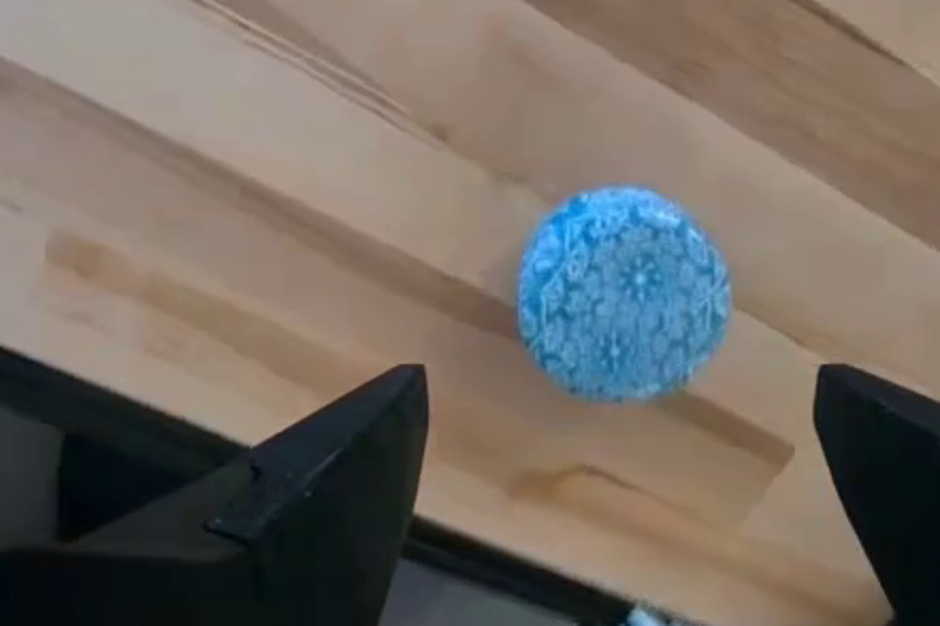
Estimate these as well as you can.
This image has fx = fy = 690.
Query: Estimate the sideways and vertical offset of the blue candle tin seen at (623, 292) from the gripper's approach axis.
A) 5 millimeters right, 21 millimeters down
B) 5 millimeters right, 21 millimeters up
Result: A
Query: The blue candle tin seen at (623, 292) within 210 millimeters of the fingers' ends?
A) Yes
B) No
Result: A
